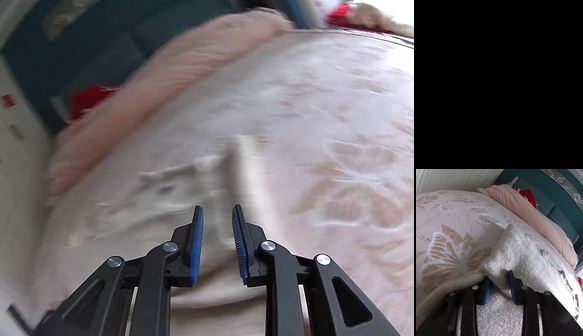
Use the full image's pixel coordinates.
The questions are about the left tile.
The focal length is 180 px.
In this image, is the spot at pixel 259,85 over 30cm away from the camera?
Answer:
yes
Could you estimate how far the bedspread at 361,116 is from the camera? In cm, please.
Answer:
18.6
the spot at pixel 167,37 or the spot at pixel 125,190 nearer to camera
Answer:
spot at pixel 125,190
